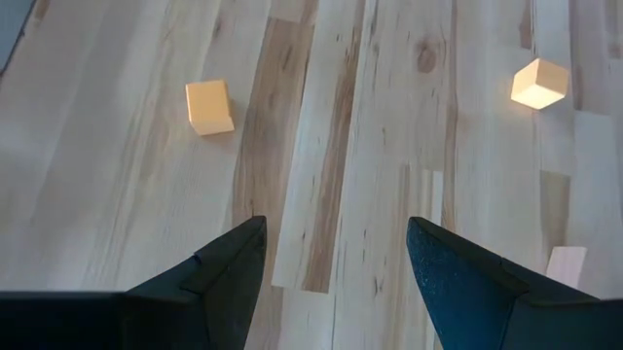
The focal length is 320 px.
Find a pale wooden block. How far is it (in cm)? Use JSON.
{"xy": [563, 272], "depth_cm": 24.8}
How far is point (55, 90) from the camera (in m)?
0.242
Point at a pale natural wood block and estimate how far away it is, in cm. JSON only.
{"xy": [541, 81], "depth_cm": 27.1}
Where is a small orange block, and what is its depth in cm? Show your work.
Pixel: (206, 93)
Edge pixels: (204, 82), (213, 133)
Apparent size = √((213 − 204)² + (133 − 82)²) = 52 px
True size ≈ 3.9 cm
Distance from the camera = focal length × true size ÷ apparent size = 320 × 3.9 ÷ 52 = 24.0 cm
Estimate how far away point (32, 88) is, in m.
0.240
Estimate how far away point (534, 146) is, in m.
0.288
